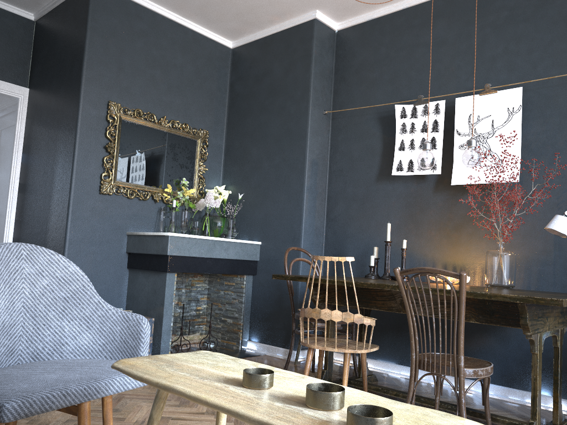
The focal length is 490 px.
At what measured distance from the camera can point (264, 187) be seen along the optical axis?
4507mm

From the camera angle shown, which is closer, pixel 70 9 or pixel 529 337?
pixel 529 337

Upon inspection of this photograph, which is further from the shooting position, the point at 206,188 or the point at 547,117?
the point at 206,188

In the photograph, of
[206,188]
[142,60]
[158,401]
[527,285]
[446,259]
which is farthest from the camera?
[206,188]

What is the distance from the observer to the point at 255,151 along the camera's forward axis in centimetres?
464

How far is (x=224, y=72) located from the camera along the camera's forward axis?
16.3 feet

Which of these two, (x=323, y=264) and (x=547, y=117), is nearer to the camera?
(x=547, y=117)

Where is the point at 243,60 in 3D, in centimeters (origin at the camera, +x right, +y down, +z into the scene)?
(-39, -160, 489)

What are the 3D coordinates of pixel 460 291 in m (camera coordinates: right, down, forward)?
(0.72, 0.29, 2.00)

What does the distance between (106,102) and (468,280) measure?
3.09 meters

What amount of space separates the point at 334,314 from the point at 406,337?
1.43 metres

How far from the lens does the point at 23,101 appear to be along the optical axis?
4585 mm

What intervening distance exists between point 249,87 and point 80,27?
5.15ft

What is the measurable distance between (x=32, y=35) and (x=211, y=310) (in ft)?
10.3

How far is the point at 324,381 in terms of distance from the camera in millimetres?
1082

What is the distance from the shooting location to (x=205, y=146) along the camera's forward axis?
15.5 ft

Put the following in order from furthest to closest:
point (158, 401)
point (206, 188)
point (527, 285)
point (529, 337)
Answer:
point (206, 188) > point (527, 285) > point (529, 337) > point (158, 401)

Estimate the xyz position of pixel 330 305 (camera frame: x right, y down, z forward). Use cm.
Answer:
(30, 54, 312)

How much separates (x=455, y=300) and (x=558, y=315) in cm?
91

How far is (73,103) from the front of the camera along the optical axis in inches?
154

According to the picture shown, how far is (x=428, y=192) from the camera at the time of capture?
374cm

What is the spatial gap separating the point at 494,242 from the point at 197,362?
9.03 ft

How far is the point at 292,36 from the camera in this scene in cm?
447
